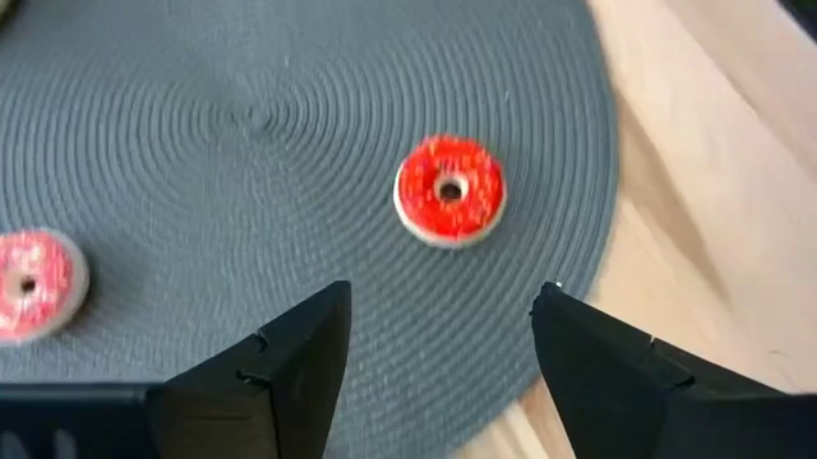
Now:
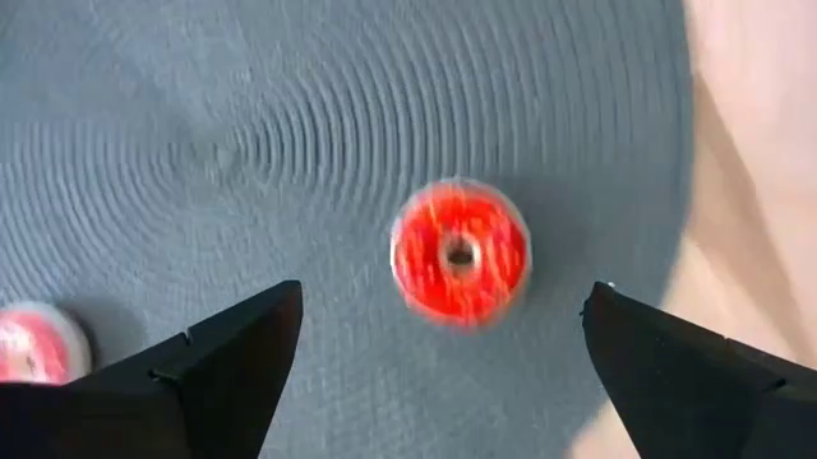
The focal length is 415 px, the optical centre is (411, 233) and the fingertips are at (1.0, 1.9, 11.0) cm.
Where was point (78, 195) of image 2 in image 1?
[114, 145]
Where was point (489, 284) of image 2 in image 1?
[476, 205]
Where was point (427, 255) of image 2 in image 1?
[426, 182]
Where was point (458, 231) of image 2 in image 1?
[451, 166]
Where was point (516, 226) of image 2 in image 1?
[495, 165]
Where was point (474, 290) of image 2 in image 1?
[462, 210]
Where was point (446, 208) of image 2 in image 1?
[442, 149]
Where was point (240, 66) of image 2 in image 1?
[280, 54]
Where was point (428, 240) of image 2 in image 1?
[428, 170]
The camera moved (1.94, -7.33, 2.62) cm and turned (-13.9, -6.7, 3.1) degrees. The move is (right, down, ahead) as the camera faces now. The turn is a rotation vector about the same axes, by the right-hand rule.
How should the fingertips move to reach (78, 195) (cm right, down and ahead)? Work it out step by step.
Match in image 1: (114, 145)
Lens distortion: small
With the camera's turn undone = (114, 145) rotated by (13.9, 6.7, -3.1) degrees = (156, 59)
Disparity in y = 59 - 195 = -136 px
Pixels from centre = 59 - 233 = -174 px
Depth = (focal length * move down - pixels from centre * move ahead) / disparity = (415 * (-7.33) - (-174) * 2.62) / (-136) = (-3041.95 - (-455.88)) / (-136) = -2586.07 / (-136) = 19.0 cm
Right of the camera ≈ -15.5 cm
Down from the camera ≈ -1.7 cm
From the fingertips = (right, down, depth) - fingertips = (-15.5, -1.7, 19.0) - (1.0, 1.9, 11.0) = (-16.5, -3.6, 8.0) cm
Would closing now pinch that exact spot? no
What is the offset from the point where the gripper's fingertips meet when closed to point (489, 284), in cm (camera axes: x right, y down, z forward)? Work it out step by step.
Match in image 1: (476, 205)
Lens distortion: small
With the camera's turn undone = (476, 205) rotated by (13.9, 6.7, -3.1) degrees = (527, 93)
Disparity in y = 93 - 284 = -191 px
Pixels from centre = 93 - 233 = -140 px
Depth = (focal length * move down - pixels from centre * move ahead) / disparity = (415 * (-7.33) - (-140) * 2.62) / (-191) = (-3041.95 - (-366.8)) / (-191) = -2675.15 / (-191) = 14.0 cm
Right of the camera = (x - centre x) * depth / focal length = (489 - 411) * 14.0 / 415 = 2.6 cm
Down from the camera = (y - centre y) * depth / focal length = (284 - 233) * 14.0 / 415 = 1.7 cm
From the fingertips = (right, down, depth) - fingertips = (2.6, 1.7, 14.0) - (1.0, 1.9, 11.0) = (1.6, -0.2, 3.0) cm
Would closing now pinch that exact spot? no
